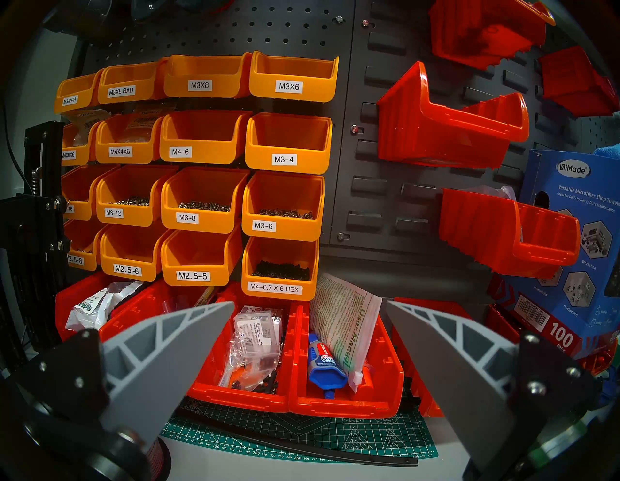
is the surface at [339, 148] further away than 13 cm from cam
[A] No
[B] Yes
B

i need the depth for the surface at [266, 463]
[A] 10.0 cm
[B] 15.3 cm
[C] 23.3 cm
C

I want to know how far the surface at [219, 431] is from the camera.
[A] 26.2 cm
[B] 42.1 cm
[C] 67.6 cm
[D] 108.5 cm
A

